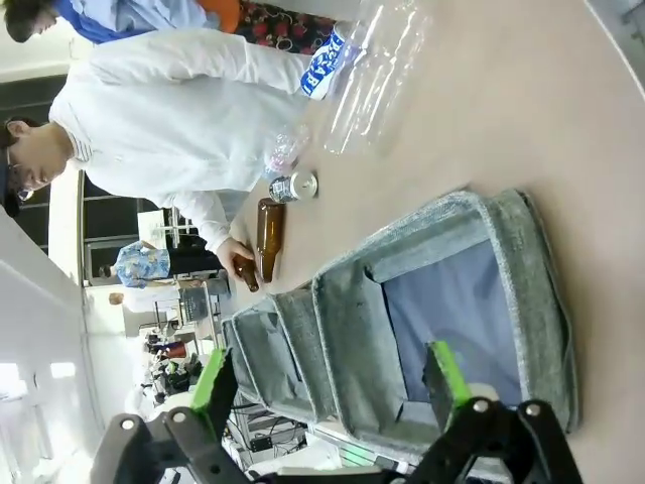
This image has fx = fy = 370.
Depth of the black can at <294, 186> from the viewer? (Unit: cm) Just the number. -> 59.5
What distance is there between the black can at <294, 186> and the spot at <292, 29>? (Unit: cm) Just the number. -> 93.2
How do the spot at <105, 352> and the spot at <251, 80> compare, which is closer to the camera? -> spot at <251, 80>
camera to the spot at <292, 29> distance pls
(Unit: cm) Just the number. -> 118.5
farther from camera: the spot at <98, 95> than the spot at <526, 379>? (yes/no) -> yes
